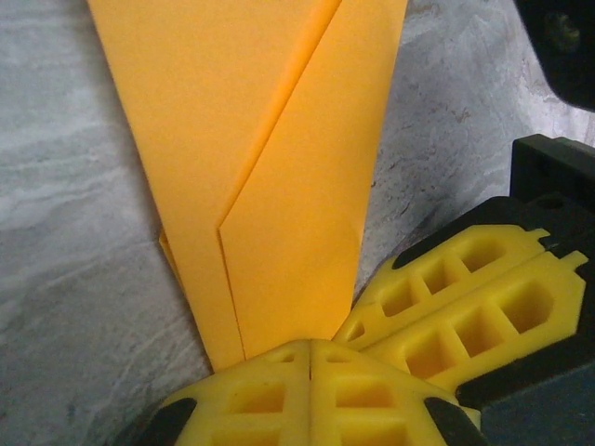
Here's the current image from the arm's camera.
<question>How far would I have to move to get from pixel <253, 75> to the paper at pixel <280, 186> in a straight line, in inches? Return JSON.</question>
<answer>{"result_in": 0.9}</answer>
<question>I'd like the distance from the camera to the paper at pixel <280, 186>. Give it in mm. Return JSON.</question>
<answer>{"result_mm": 77}</answer>
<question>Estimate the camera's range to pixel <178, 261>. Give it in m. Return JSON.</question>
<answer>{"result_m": 0.064}</answer>
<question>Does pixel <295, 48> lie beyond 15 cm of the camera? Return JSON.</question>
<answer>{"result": false}</answer>
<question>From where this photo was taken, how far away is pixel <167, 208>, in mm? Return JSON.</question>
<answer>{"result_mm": 61}</answer>
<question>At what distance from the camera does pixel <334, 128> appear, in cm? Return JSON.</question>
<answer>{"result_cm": 8.6}</answer>
